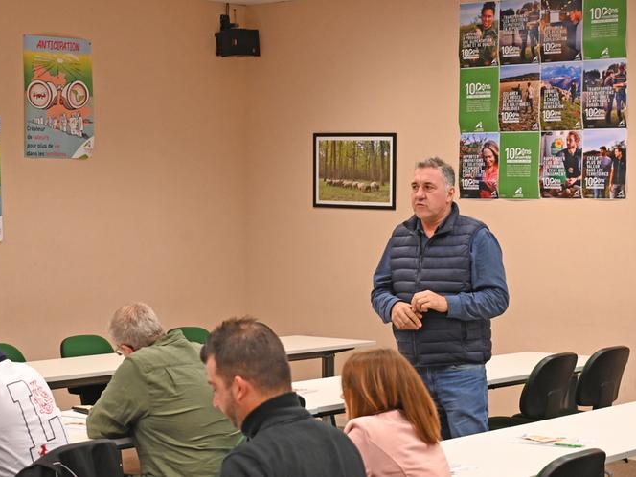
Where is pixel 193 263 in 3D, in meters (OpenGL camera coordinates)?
(-0.96, -0.20, -8.35)

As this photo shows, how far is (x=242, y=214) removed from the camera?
8.69m

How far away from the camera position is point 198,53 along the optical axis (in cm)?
830

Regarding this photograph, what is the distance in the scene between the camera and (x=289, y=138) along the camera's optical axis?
8421 mm

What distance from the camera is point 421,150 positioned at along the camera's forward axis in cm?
765

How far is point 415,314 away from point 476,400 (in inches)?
17.0

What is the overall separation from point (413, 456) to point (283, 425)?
32.9 inches

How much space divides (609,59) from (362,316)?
8.42ft

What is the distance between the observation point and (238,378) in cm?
223

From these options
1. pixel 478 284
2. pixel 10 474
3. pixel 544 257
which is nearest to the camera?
pixel 10 474

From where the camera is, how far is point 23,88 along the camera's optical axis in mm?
7260

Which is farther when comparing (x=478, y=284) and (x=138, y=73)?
(x=138, y=73)

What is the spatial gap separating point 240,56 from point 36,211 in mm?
2171

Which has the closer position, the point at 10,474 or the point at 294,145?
the point at 10,474

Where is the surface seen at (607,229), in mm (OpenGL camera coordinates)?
(1837, 58, -6845)

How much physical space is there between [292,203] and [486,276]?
4152 mm

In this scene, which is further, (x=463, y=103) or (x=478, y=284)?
(x=463, y=103)

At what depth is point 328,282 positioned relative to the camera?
8219mm

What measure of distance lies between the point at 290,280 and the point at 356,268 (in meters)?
0.65

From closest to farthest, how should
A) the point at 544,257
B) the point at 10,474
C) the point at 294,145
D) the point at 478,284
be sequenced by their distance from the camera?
the point at 10,474 → the point at 478,284 → the point at 544,257 → the point at 294,145

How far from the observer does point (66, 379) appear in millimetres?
5642

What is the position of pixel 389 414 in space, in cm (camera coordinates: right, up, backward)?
(19, -47, -290)

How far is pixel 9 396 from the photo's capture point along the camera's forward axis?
369 cm
